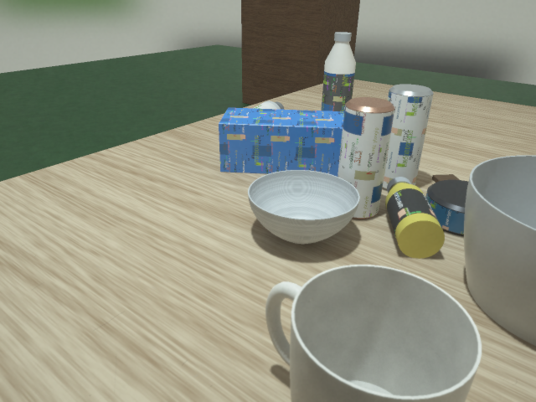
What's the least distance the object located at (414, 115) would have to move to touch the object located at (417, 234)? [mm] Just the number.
29

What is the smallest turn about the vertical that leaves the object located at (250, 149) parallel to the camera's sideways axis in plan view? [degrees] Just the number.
4

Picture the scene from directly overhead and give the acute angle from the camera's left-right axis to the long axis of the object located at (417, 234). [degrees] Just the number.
84

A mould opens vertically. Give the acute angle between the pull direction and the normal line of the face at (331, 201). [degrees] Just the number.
54

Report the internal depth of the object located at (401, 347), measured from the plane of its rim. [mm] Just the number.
92

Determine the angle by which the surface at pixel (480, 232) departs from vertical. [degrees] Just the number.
7

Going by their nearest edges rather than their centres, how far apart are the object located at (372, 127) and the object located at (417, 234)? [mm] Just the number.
6

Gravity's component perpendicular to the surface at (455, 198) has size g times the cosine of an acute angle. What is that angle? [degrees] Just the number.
0

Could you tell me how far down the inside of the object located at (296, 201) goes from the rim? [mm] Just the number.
46

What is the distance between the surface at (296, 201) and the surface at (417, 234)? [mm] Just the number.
143

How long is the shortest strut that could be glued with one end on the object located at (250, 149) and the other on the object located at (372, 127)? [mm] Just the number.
73

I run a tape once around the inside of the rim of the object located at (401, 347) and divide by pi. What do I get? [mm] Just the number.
90

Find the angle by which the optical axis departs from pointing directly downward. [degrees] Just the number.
62

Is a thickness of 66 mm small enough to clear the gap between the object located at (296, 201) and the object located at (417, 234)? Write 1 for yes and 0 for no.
0

